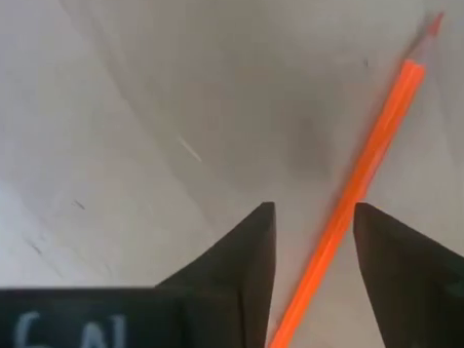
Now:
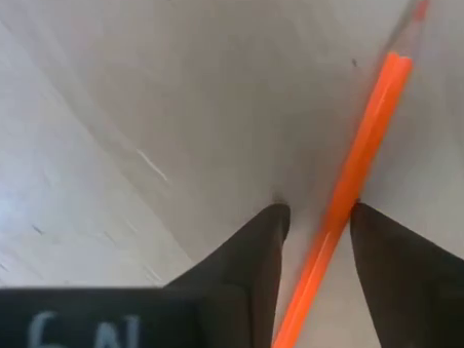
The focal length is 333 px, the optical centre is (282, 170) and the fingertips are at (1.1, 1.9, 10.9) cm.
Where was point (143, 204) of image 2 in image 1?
[177, 182]
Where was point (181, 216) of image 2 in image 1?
[209, 194]
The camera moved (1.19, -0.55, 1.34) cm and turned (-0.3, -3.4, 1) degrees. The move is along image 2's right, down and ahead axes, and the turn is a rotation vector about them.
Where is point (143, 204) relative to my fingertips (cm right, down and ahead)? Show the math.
Match in image 1: (177, 182)
Lens distortion: small
Without the rotation = (177, 182) rotated by (0.3, 3.4, -1) degrees = (199, 182)
Shift in x = 199 − 143 = 56 px
Pixels from centre = 199 − 282 = -83 px
Depth = (focal length × move right − pixels from centre × move ahead) / shift = (333 × 1.19 − (-83) × 1.34) / 56 = (396.27 − (-111.22)) / 56 = 507.49 / 56 = 9.1 cm
Right of the camera = (x − centre x) × depth / focal length = (143 − 282) × 9.1 / 333 = -3.8 cm
Down from the camera = (y − centre y) × depth / focal length = (204 − 170) × 9.1 / 333 = 0.9 cm
From the fingertips = (right, down, depth) − fingertips = (-3.8, 0.9, 9.1) − (1.1, 1.9, 10.9) = (-4.9, -1.0, -1.8) cm
Between the fingers? maybe
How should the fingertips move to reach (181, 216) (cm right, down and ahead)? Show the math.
Match in image 1: (209, 194)
Lens distortion: small
Without the rotation = (209, 194) rotated by (0.3, 3.4, -1) degrees = (230, 193)
Shift in x = 230 − 181 = 49 px
Pixels from centre = 230 − 282 = -52 px
Depth = (focal length × move right − pixels from centre × move ahead) / shift = (333 × 1.19 − (-52) × 1.34) / 49 = (396.27 − (-69.68)) / 49 = 465.95 / 49 = 9.5 cm
Right of the camera = (x − centre x) × depth / focal length = (181 − 282) × 9.5 / 333 = -2.9 cm
Down from the camera = (y − centre y) × depth / focal length = (216 − 170) × 9.5 / 333 = 1.3 cm
From the fingertips = (right, down, depth) − fingertips = (-2.9, 1.3, 9.5) − (1.1, 1.9, 10.9) = (-4.0, -0.6, -1.4) cm
Between the fingers? maybe
